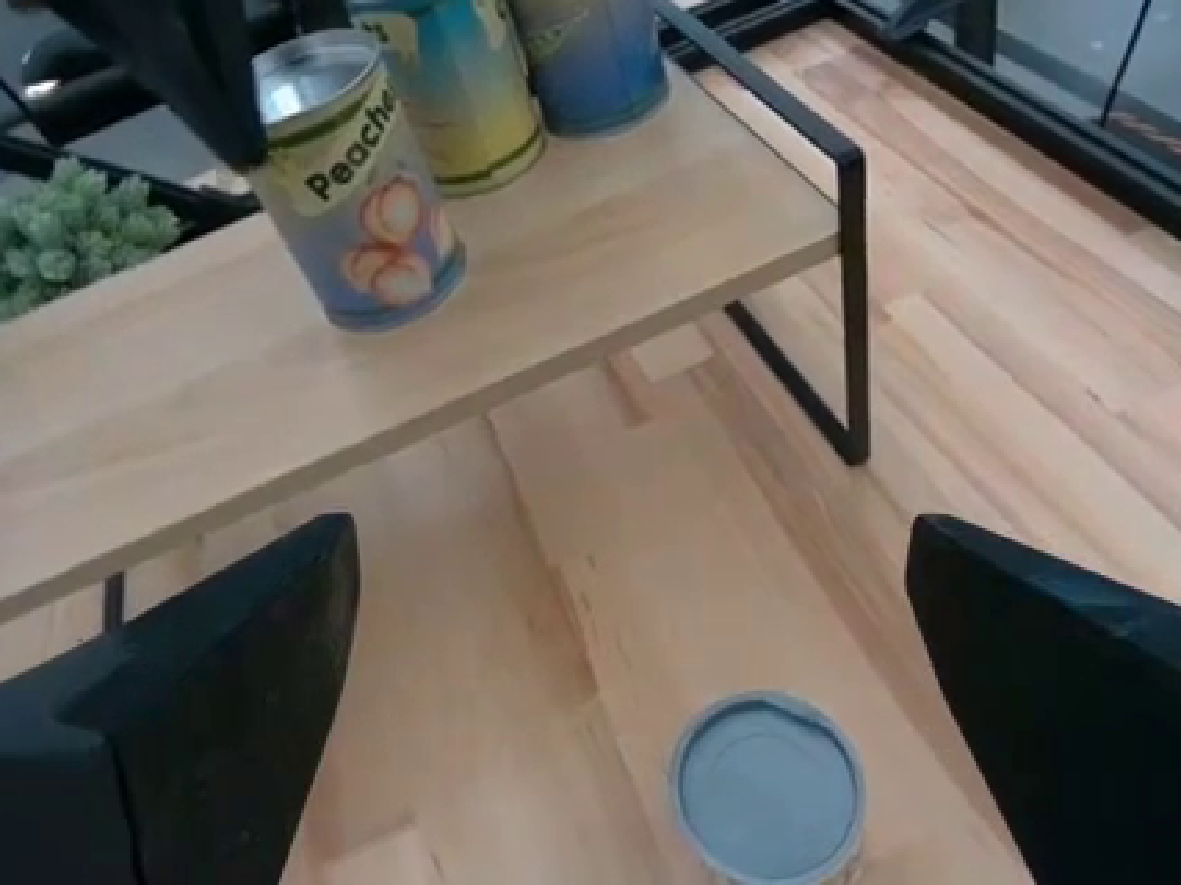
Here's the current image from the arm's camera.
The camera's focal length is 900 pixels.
Could a parallel gripper set to 1 inch close around the can at pixel (x=344, y=189)?
Answer: No.
Let me know the length of the can at pixel (x=344, y=189). [inches] Tell me briefly.
Answer: The longest side of the can at pixel (x=344, y=189) is approximately 4 inches.
